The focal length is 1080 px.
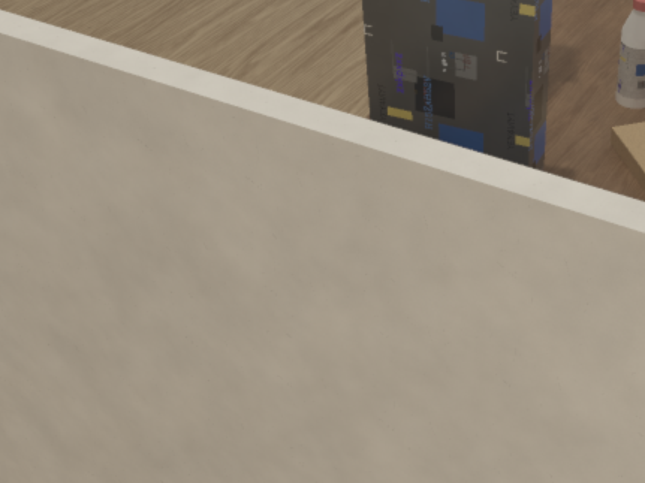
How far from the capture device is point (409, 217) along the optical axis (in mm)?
510

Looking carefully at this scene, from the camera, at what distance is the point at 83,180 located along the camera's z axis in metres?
0.654

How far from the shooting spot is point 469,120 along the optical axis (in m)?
1.178

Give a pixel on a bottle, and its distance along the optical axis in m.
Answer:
[639, 54], 1.394 m

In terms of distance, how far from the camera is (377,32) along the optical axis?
117.1cm

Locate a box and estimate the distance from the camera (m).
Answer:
(458, 50), 1.131 m

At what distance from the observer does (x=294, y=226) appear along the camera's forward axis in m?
0.564

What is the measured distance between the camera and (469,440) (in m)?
0.581

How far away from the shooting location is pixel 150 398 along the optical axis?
76.2 cm

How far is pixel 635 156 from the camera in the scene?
1.315m
